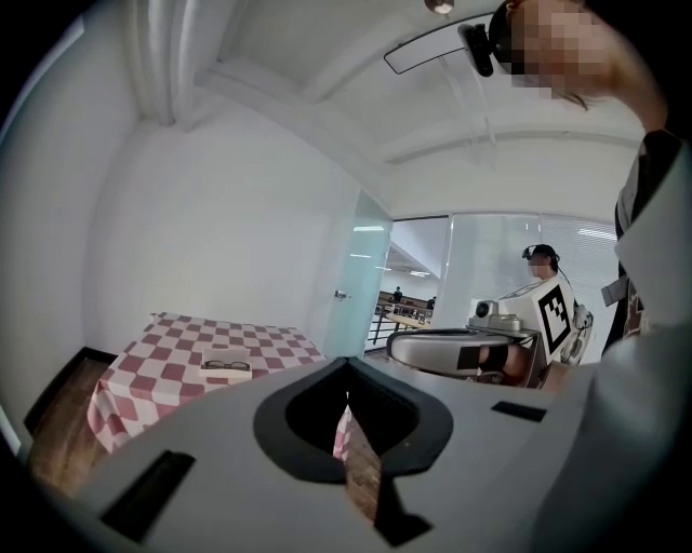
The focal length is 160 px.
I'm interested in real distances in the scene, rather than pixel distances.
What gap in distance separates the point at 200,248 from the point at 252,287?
1.822 feet

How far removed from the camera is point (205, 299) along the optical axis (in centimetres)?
110.3

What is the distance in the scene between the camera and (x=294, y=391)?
0.198 feet

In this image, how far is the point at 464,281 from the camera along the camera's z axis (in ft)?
5.662

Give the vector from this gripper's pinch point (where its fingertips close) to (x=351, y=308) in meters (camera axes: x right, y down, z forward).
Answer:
(0.078, 0.356, 2.034)

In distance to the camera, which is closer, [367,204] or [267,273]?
[267,273]

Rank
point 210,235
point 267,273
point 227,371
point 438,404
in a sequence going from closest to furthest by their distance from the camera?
point 438,404, point 227,371, point 210,235, point 267,273

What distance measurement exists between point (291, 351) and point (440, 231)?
8.356 feet

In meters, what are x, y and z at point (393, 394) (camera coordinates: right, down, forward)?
(0.022, 0.053, 0.063)

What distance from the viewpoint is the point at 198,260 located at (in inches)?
40.75

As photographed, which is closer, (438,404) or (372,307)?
(438,404)

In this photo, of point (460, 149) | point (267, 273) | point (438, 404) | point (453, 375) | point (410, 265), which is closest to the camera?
point (438, 404)

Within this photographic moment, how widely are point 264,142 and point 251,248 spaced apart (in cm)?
106.7

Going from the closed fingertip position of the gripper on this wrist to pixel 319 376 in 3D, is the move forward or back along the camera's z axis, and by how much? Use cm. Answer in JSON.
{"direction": "back", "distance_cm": 3.1}

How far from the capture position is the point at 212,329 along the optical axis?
64.4 centimetres

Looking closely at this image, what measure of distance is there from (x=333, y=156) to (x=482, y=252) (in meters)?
2.263

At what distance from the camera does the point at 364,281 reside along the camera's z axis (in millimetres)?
2270

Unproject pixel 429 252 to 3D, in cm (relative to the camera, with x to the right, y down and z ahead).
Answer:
(147.3, -44.9, 264.5)

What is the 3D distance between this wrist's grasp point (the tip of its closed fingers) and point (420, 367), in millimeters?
58

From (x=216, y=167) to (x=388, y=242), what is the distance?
2.405m

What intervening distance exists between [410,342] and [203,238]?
154.4 cm

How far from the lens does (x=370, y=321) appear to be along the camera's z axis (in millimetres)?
2464

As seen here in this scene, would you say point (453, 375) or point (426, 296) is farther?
point (426, 296)

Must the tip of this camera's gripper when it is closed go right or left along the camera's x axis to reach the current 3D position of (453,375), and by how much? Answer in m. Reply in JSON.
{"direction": "right", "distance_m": 0.079}

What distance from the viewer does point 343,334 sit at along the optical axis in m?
2.088

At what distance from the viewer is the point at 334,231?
6.263 feet

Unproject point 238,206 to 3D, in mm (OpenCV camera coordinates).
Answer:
(-920, -613, 1191)
